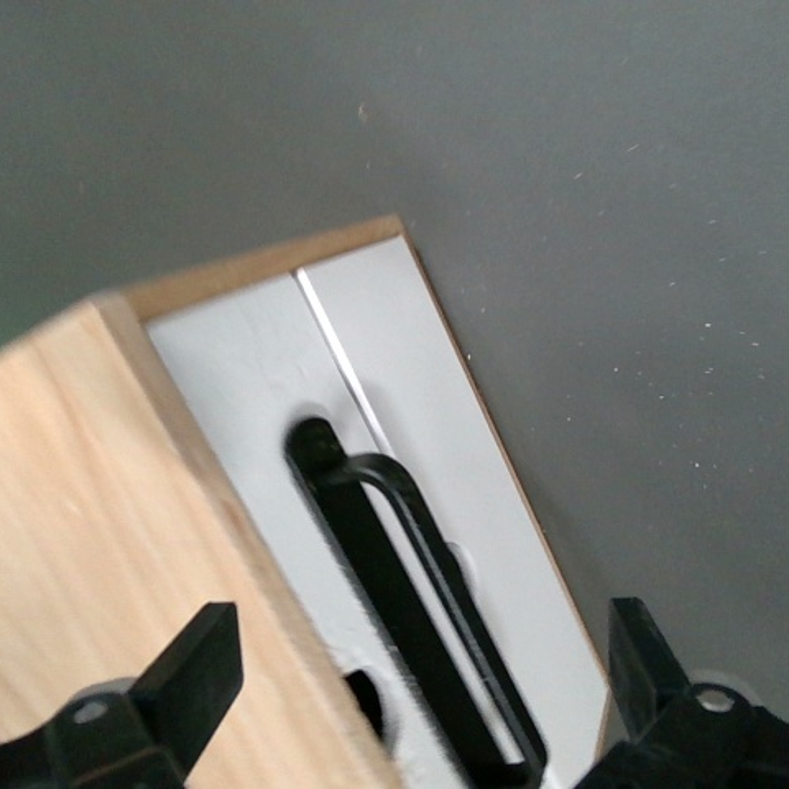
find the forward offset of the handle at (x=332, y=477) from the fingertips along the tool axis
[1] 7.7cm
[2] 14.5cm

1

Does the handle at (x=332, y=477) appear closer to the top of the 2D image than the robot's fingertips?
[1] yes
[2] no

1

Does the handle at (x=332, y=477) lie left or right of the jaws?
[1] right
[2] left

2

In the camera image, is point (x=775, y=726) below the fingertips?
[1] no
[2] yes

2

